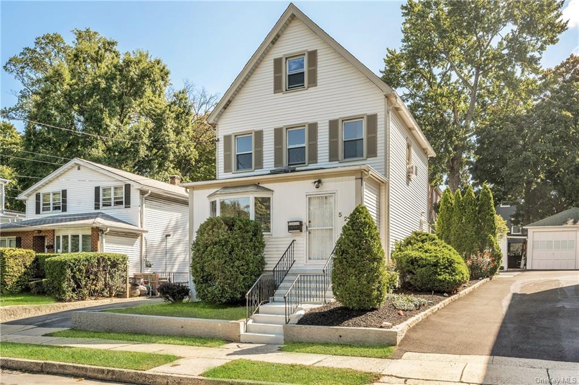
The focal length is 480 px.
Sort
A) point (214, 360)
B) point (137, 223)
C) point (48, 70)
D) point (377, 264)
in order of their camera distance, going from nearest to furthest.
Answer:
point (214, 360) → point (377, 264) → point (137, 223) → point (48, 70)

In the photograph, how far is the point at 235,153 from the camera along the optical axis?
18.2 meters

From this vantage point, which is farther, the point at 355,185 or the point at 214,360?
the point at 355,185

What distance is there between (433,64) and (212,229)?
1062 inches

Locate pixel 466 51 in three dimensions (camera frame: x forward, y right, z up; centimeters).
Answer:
(3428, 1265, 1010)

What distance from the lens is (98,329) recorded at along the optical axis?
12.4m

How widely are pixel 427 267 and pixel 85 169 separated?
20.8m

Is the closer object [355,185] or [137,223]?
[355,185]

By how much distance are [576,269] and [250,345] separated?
21.4 meters

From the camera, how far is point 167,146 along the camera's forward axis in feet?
118

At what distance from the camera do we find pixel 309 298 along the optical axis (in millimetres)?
12477

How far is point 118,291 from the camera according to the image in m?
20.4

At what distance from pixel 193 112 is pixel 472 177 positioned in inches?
933

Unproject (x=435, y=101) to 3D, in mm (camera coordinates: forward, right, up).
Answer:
(34719, 10601, 6582)

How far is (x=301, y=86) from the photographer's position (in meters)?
17.3

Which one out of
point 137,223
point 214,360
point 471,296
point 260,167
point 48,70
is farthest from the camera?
point 48,70

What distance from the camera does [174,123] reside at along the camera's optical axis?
37.1m

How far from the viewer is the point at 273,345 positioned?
996 centimetres

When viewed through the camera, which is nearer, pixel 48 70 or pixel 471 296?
pixel 471 296

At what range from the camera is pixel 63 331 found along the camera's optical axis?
488 inches

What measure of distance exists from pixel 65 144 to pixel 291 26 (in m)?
23.2

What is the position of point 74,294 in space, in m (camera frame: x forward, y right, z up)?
(18.48, -8.29, -3.92)

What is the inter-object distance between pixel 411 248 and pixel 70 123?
92.5ft
